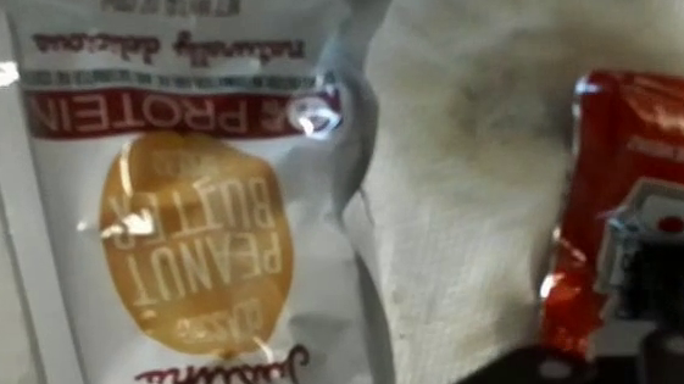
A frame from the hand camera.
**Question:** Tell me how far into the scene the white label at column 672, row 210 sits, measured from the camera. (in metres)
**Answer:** Around 0.145 metres.

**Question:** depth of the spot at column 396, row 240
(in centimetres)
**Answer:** I'd estimate 16.5 centimetres.

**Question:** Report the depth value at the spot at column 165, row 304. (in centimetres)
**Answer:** It's about 16.5 centimetres away.

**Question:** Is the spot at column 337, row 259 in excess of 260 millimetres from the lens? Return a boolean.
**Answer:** False

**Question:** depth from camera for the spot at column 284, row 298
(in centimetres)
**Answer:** I'd say 16.9 centimetres.

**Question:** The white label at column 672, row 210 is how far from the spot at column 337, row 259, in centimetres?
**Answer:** It comes to 6.0 centimetres.

